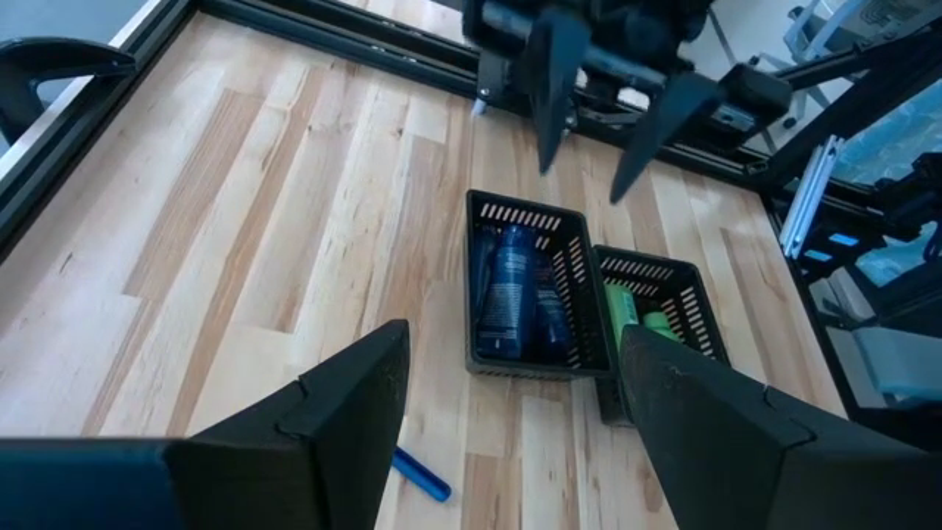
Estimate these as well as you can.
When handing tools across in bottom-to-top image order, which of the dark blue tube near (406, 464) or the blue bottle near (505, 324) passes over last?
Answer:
the blue bottle
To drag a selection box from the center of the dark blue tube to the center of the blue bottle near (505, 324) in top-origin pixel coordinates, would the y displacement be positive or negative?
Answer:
negative
